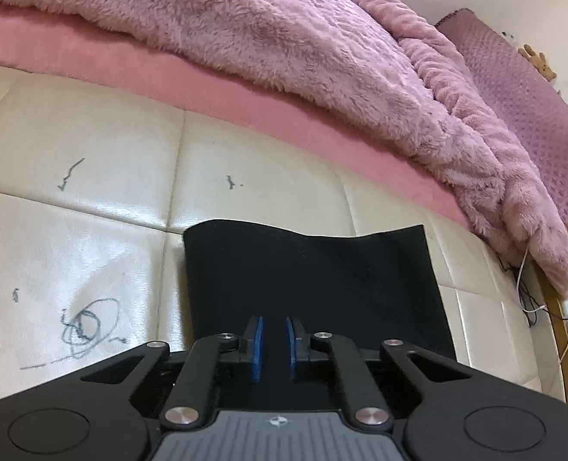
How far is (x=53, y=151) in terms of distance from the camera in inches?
8.43

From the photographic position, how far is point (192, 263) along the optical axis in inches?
8.16

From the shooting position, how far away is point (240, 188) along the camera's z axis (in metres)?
0.303

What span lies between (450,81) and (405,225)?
682 millimetres

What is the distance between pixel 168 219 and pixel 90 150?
9.6cm

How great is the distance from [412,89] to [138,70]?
1.477ft

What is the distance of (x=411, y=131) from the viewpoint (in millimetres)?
488

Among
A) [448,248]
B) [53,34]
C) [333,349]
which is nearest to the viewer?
[333,349]

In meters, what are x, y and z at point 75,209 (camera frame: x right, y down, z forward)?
(-0.155, -0.017, 0.204)

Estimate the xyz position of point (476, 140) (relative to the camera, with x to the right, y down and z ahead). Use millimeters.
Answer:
(397, -189, 562)

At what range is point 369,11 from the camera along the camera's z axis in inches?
48.55

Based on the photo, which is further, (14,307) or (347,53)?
(347,53)

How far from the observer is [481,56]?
5.097 feet

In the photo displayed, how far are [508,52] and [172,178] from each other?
216.4 cm

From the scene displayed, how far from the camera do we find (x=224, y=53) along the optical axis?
0.342m

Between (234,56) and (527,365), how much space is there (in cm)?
75.4

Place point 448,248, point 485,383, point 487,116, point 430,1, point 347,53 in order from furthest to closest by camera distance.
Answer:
point 430,1, point 487,116, point 448,248, point 347,53, point 485,383

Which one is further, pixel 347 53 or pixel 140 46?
pixel 347 53

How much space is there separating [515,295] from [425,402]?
2.422 feet

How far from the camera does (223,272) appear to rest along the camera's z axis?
204 mm

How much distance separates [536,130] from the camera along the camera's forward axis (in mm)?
1220

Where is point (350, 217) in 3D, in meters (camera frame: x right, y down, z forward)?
(0.077, -0.015, 0.371)

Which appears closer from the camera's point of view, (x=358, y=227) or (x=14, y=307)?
(x=14, y=307)
